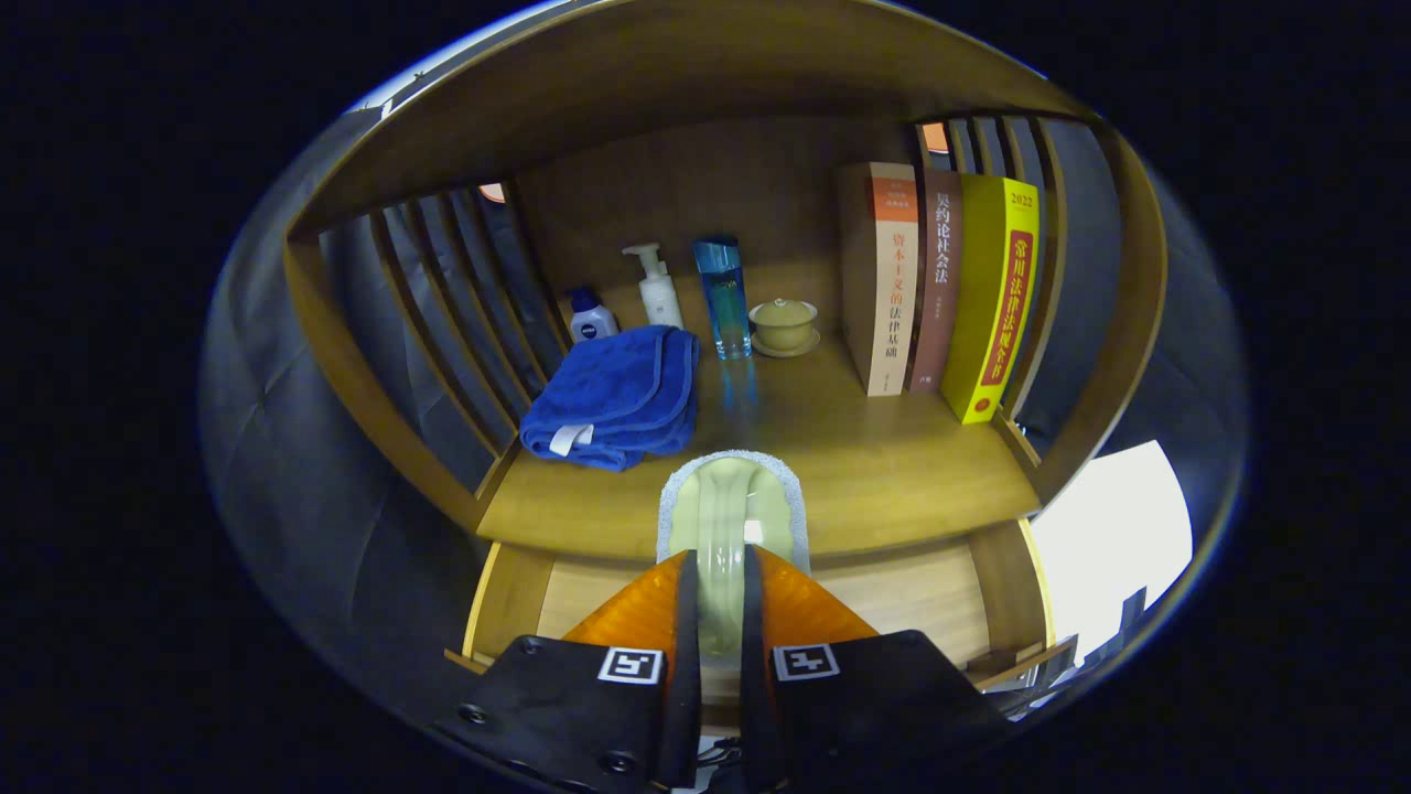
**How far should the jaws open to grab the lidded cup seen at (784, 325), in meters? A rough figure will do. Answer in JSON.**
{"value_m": 0.07}

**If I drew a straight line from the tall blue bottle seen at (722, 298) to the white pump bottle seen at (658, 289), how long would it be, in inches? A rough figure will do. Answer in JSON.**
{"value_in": 4}

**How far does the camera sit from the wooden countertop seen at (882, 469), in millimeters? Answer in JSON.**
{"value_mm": 297}

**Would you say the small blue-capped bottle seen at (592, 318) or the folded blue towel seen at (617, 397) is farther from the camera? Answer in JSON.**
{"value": "small blue-capped bottle"}

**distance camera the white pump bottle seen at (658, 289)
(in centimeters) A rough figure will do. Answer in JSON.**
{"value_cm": 44}

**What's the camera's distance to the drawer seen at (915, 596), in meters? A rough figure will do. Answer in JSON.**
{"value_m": 0.29}

